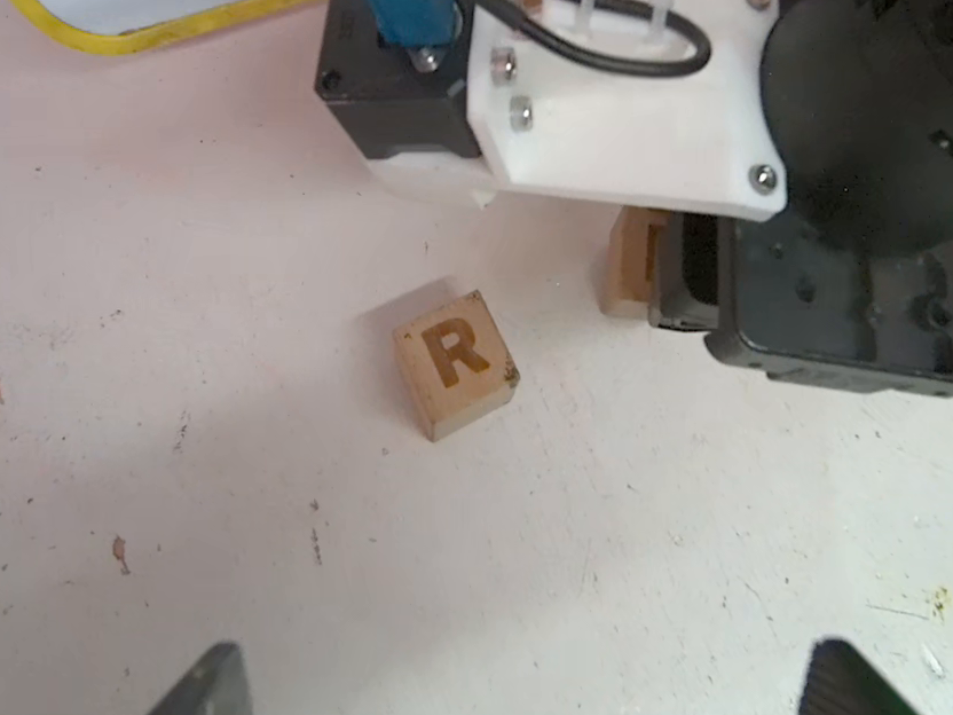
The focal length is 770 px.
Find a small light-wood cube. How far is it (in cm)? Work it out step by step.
Pixel: (450, 353)
Edges: (428, 312), (479, 417)
Span in the image = √((479 − 428)² + (417 − 312)²) = 117 px
Real span ≈ 3.3 cm
Distance from the camera = focal length × real span ÷ span in the image = 770 × 3.3 ÷ 117 = 21.7 cm
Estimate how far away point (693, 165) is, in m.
0.158
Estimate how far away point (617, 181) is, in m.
0.155
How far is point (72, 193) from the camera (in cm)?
26.4
